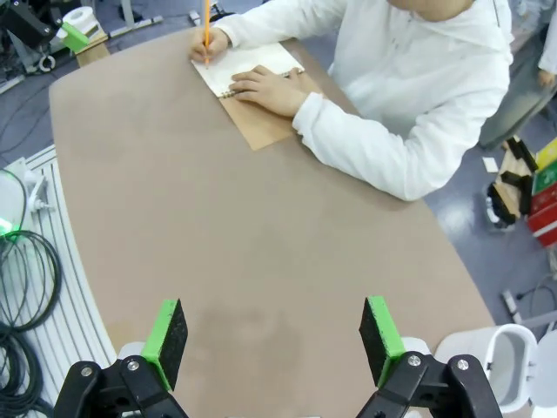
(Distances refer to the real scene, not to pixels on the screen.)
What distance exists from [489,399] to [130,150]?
587 mm

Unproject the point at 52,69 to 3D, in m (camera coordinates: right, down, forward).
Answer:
(-1.603, -1.041, 1.655)

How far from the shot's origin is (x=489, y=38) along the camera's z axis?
1.254ft

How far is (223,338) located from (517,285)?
1.96 metres

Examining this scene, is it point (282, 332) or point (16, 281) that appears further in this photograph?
point (16, 281)

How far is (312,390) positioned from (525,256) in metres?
2.01

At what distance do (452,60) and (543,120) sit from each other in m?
3.14

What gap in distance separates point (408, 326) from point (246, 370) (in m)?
0.27

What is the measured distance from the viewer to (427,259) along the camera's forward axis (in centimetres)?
52.3

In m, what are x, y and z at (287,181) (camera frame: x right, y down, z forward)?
(0.015, -0.059, 0.539)

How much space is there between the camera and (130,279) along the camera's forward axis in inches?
17.30

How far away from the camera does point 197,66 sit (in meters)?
0.61

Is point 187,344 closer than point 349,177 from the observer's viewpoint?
Yes

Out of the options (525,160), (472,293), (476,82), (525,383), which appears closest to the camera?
(525,383)

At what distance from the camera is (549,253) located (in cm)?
167.5

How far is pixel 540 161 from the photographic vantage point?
1.95m

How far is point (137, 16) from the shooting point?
1.95 metres

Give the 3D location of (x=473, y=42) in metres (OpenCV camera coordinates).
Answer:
(0.325, -0.290, 0.398)

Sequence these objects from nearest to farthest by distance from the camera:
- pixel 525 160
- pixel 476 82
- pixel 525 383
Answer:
pixel 525 383 → pixel 476 82 → pixel 525 160

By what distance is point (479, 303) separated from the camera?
1.661 ft

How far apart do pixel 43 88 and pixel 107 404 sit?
2.34 m

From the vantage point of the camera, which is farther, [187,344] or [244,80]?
[244,80]

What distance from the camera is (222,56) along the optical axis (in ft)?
2.08
